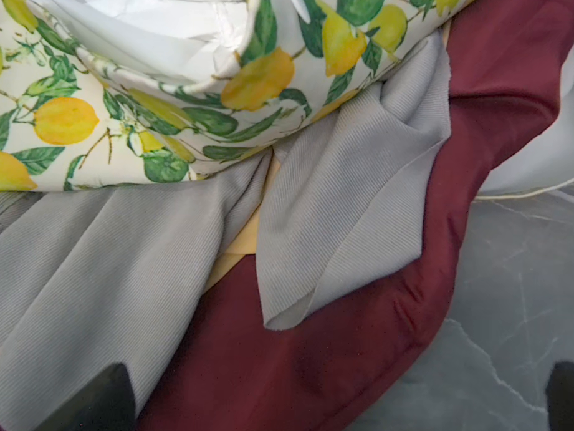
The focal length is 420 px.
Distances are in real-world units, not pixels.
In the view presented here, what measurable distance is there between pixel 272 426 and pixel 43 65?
0.550ft

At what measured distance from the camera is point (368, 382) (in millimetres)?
159

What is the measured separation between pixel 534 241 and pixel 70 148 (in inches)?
8.63

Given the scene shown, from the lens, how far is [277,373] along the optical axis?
171 millimetres

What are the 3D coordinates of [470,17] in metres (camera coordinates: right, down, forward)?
(0.087, -0.088, 0.179)

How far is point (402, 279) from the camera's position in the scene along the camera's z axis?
0.166 metres

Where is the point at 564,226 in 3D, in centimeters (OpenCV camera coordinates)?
(14.1, 0.5, 20.1)

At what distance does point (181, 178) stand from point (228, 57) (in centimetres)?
10.3

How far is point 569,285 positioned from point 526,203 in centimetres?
4.4

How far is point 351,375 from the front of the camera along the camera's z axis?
0.527 ft

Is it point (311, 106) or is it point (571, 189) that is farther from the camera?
point (571, 189)

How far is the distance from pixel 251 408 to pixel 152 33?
14.9cm

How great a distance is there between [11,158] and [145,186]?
5.3 centimetres

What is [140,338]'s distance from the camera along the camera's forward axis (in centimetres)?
17.7

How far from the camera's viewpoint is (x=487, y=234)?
20.4cm

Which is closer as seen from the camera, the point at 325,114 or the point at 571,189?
the point at 325,114

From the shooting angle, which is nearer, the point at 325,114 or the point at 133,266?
the point at 325,114

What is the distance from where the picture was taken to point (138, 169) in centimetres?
19.8

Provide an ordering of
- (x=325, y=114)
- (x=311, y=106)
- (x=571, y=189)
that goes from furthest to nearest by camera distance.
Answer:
(x=571, y=189) → (x=325, y=114) → (x=311, y=106)

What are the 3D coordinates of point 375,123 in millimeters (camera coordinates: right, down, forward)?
(35, -34, 158)

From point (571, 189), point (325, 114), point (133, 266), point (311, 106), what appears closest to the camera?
point (311, 106)

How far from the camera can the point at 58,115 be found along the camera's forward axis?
7.59 inches

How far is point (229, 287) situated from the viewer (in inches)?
7.85
